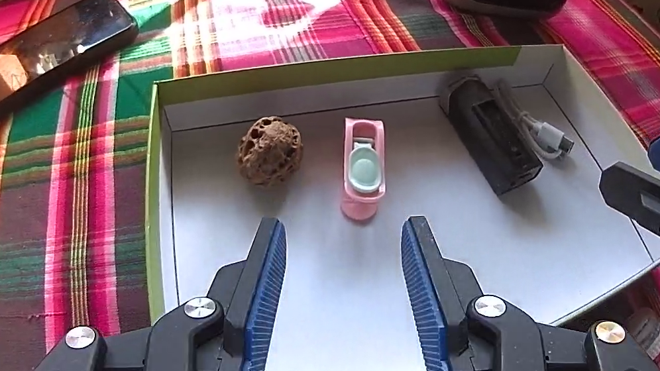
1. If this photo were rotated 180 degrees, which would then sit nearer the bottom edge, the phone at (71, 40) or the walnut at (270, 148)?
The phone.
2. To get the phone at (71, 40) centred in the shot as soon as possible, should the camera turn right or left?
Left.
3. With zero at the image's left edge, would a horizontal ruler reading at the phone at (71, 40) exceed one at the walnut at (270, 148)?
No.
